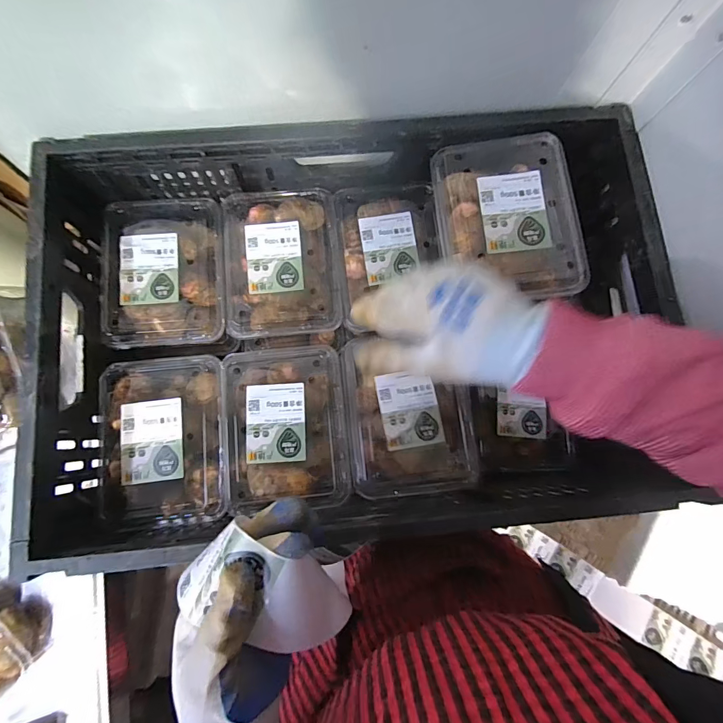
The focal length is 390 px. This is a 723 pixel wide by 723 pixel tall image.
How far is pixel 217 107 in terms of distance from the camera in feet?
1.207

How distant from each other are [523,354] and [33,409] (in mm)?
396

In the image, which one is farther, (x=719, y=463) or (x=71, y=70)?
(x=71, y=70)

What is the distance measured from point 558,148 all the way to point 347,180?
224mm

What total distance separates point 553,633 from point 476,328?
184 mm

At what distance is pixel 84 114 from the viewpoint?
369mm

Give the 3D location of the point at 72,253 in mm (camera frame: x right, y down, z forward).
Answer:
(-302, -113, 405)

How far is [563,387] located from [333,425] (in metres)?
0.238

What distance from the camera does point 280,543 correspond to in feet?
0.770

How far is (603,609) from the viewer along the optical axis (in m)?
0.682

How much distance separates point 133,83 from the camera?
1.152 feet

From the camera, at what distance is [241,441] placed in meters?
0.402

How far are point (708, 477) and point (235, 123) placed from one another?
0.469 m

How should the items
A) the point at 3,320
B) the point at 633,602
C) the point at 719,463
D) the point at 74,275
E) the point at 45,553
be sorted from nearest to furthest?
1. the point at 719,463
2. the point at 45,553
3. the point at 74,275
4. the point at 3,320
5. the point at 633,602

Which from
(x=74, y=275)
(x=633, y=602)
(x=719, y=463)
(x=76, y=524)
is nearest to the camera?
(x=719, y=463)

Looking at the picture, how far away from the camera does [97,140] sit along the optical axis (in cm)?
37.8

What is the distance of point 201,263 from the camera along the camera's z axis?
443mm

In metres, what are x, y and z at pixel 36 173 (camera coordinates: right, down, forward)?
(-0.304, -0.176, 0.362)

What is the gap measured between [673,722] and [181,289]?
19.11 inches

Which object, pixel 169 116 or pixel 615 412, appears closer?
pixel 615 412

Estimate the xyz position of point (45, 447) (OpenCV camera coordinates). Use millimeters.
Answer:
(-277, 75, 339)

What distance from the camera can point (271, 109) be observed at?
37.7 centimetres

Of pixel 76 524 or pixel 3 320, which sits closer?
pixel 76 524
